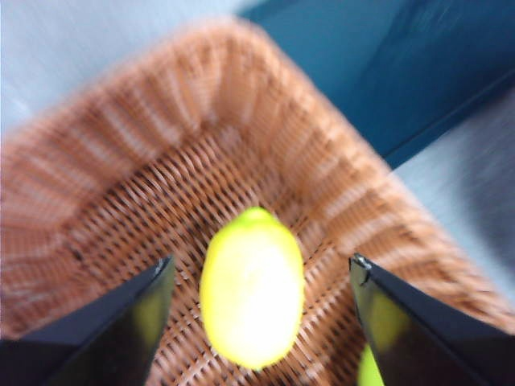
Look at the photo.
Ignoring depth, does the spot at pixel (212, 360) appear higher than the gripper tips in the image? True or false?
false
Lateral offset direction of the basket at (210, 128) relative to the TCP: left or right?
left
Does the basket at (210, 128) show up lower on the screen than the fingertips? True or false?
false
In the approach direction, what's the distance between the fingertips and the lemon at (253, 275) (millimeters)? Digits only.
50
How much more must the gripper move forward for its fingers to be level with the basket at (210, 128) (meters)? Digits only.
0.154
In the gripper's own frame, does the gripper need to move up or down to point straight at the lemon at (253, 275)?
down
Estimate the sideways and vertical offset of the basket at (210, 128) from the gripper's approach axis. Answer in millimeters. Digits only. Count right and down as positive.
[-39, -24]
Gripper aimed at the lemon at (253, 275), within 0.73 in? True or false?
false
